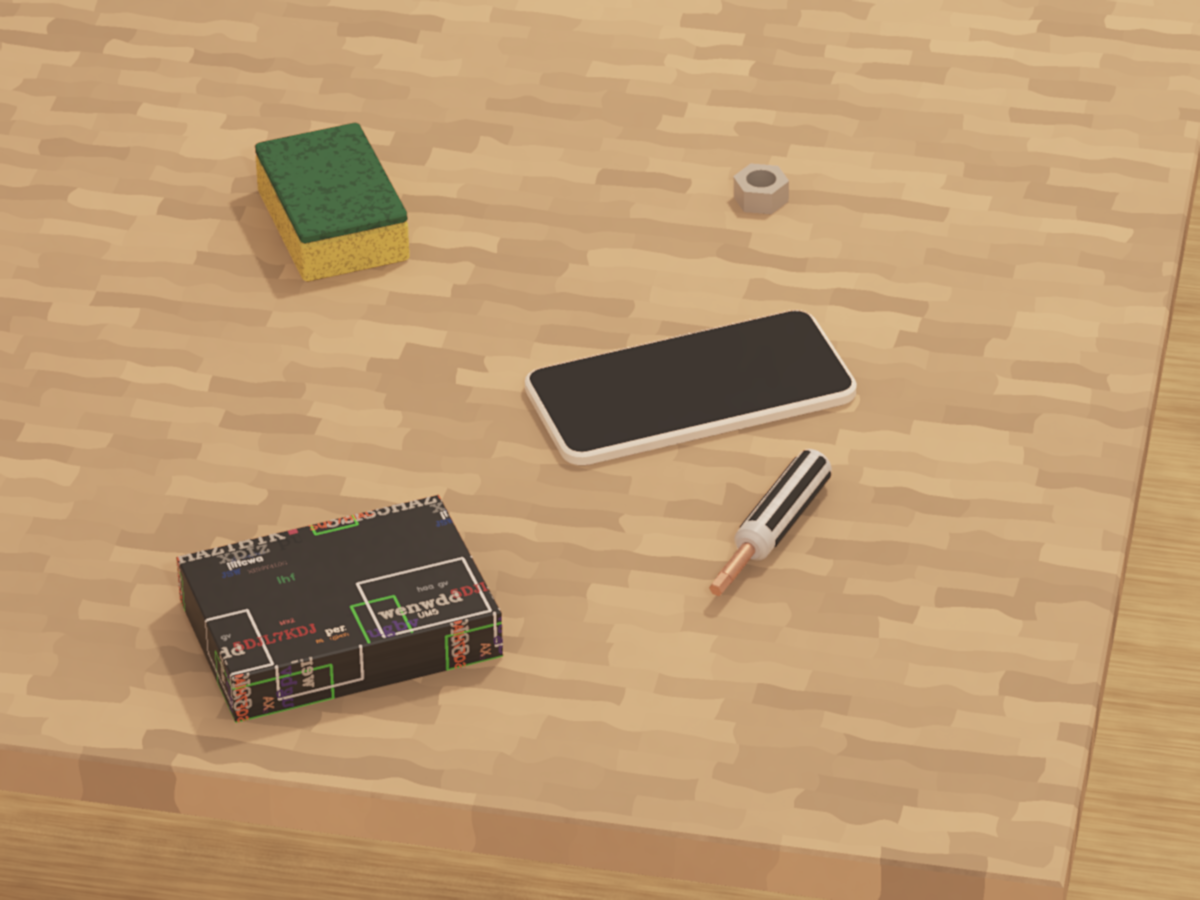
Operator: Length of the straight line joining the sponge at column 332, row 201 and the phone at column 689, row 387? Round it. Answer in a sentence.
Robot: The actual distance between the sponge at column 332, row 201 and the phone at column 689, row 387 is close to 0.2m.
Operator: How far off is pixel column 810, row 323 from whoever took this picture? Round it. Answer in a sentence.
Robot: From where the picture was taken, pixel column 810, row 323 is about 2.5m away.
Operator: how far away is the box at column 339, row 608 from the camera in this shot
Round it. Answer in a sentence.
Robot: Relative to the camera, the box at column 339, row 608 sits at a depth of 2.3m.
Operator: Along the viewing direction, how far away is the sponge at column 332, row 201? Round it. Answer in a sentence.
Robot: The range from the camera to the sponge at column 332, row 201 is 2.5m.
